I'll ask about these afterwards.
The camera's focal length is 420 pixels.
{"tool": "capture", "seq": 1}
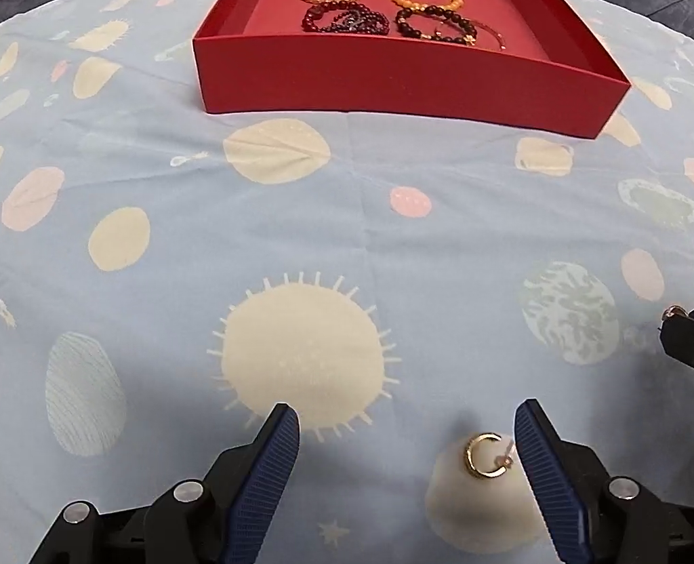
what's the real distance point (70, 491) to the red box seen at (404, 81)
approximately 0.238 metres
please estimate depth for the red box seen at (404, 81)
approximately 0.195 metres
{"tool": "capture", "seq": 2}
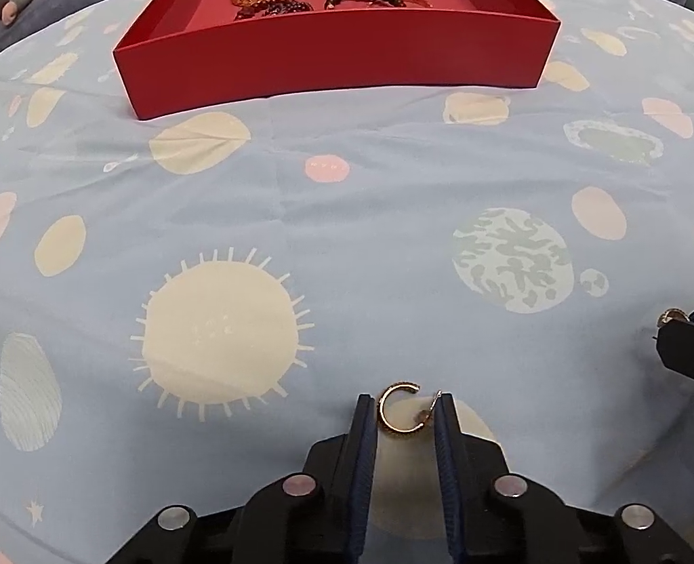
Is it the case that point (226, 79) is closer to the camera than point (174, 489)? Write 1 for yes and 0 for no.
0
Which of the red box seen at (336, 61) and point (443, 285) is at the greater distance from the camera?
the red box seen at (336, 61)
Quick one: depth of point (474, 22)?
approximately 0.176 metres
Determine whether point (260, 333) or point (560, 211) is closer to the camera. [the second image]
point (260, 333)
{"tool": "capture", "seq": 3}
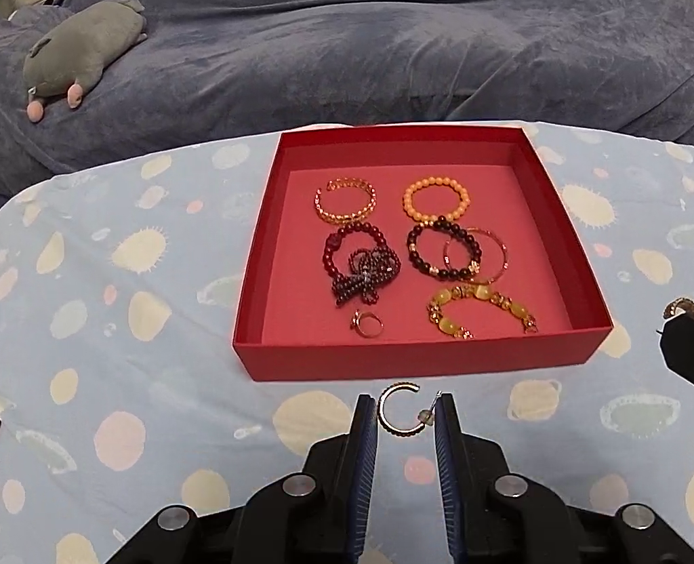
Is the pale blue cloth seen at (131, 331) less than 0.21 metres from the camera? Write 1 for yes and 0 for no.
0
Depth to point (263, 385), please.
approximately 0.274 metres
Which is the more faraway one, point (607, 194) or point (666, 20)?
point (666, 20)
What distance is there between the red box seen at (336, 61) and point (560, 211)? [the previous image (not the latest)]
approximately 0.134 metres
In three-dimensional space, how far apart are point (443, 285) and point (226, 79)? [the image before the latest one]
approximately 0.155 metres
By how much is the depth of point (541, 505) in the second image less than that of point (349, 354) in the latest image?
0.181 metres
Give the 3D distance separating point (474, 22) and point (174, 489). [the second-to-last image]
approximately 0.239 metres
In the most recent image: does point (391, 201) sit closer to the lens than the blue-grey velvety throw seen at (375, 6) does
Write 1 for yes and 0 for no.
1
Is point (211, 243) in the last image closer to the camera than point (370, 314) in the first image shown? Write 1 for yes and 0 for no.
0
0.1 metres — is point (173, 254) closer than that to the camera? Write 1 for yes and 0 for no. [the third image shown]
0
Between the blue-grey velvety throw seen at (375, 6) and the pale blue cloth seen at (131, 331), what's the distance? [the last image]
approximately 0.997 metres
